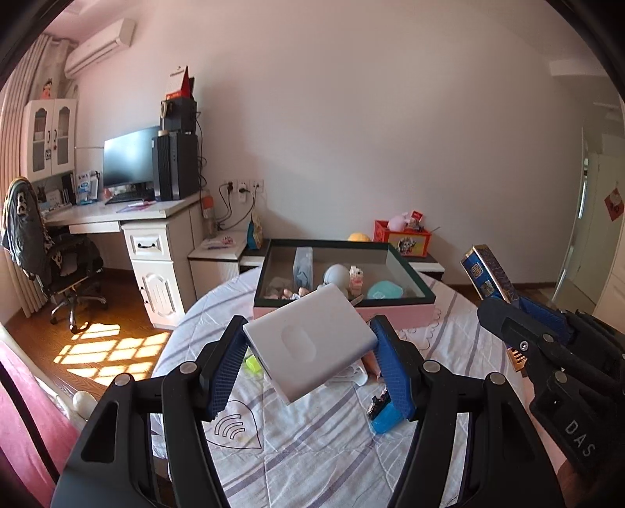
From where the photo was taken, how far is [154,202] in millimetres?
1118

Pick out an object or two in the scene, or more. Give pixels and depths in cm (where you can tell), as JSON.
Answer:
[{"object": "pink tray", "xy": [343, 285]}, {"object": "striped cloth tabletop", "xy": [312, 449], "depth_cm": 17.9}, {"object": "smooth white power bank", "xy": [310, 346], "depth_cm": 9.6}]

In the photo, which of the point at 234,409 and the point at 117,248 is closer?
the point at 234,409

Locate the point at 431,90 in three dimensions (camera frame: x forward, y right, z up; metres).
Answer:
(1.186, 0.845, 1.137)

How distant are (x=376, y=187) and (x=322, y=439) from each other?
148.4 cm

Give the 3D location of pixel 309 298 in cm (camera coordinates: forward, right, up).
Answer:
(11.1, 0.1, -1.9)

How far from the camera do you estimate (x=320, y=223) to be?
5.091 ft

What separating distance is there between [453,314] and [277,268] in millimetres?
372

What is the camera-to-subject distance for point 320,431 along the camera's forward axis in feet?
0.657

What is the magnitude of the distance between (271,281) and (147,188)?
57.19 inches

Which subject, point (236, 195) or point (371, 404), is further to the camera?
point (236, 195)

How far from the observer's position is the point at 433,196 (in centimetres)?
148.3

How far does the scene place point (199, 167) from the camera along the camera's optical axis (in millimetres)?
1376

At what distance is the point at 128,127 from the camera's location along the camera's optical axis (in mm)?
1219

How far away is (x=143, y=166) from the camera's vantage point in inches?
47.38

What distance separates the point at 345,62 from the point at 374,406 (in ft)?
5.491

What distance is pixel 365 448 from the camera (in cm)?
17.8

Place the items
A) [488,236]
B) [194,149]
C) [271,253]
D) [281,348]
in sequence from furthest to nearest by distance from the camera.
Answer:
[488,236], [194,149], [271,253], [281,348]
